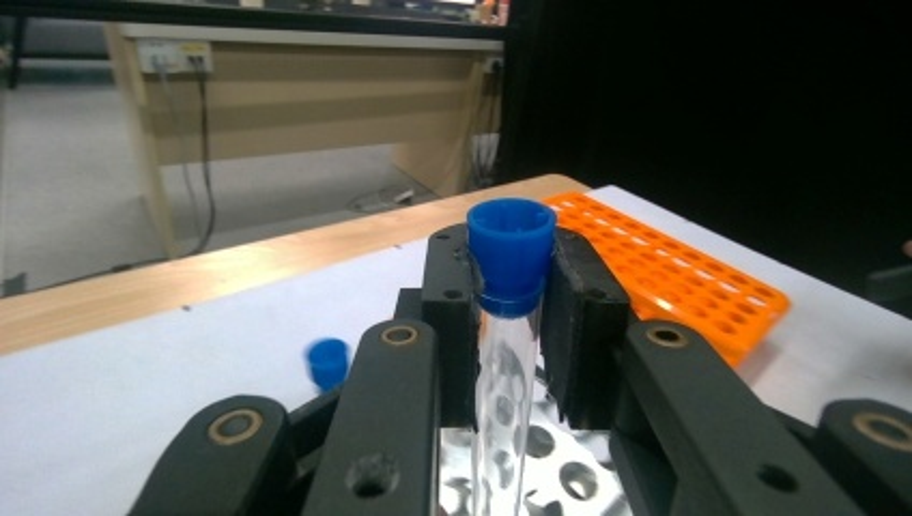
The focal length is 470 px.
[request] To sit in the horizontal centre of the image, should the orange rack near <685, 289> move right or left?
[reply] left
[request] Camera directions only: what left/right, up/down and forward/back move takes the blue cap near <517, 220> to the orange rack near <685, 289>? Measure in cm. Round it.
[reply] right: 18; down: 4; forward: 29
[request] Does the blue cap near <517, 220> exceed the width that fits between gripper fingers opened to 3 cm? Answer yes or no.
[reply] no
